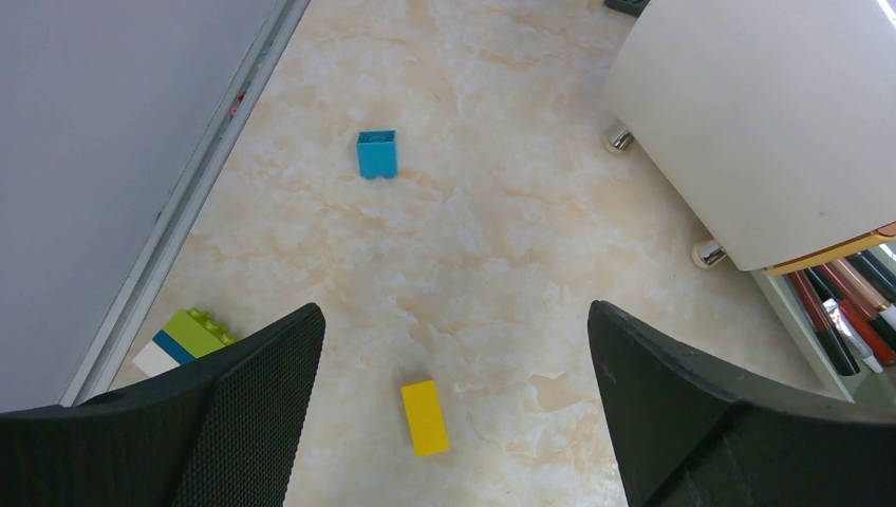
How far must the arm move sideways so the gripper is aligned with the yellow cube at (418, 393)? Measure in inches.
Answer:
1.1 left
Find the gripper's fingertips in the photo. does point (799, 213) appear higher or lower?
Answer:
higher
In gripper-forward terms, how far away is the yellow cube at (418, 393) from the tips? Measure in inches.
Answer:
2.2
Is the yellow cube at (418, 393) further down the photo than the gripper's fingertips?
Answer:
yes
